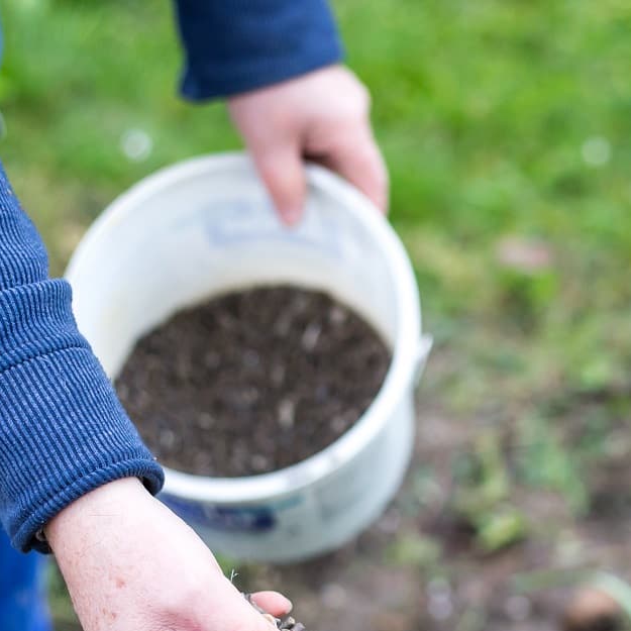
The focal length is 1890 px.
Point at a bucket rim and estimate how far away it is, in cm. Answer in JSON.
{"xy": [401, 336], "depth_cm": 121.6}
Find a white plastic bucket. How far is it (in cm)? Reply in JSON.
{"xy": [244, 250], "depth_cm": 135.0}
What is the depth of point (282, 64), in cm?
121.3
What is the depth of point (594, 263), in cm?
188.6
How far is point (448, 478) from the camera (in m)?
1.681
